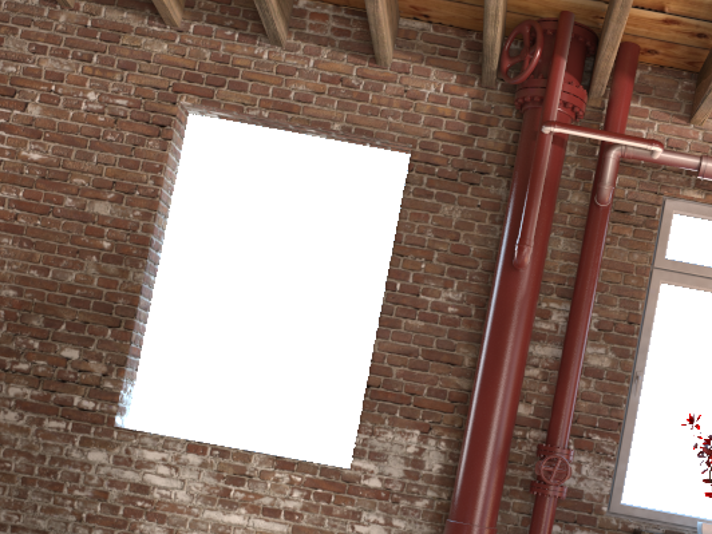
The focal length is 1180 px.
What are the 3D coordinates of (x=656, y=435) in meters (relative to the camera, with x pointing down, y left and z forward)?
(0.92, -1.65, 6.31)

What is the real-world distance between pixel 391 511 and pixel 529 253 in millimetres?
1578

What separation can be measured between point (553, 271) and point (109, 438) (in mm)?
2569

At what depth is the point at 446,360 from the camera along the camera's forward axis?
21.0 feet

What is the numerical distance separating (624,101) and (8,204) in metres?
3.37

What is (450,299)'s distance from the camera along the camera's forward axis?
6.47m

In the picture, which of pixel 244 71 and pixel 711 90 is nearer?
pixel 711 90

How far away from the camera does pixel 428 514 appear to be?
20.6 feet

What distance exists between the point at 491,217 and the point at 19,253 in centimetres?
257

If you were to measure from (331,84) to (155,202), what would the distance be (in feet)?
3.78

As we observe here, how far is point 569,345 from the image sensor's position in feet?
20.1

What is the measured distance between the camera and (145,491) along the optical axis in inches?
254

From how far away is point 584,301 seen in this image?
6145 millimetres

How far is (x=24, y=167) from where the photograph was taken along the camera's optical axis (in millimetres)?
6827

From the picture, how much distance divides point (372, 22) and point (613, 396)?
2319 millimetres

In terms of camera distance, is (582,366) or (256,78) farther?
(256,78)

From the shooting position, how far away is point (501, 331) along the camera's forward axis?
6101mm

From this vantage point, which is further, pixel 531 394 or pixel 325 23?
pixel 325 23

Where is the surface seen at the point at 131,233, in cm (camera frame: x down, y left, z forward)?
(-17, 121, 671)

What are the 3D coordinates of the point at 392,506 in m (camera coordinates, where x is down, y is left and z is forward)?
(1.29, -0.20, 6.30)

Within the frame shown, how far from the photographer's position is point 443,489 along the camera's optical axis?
6296mm
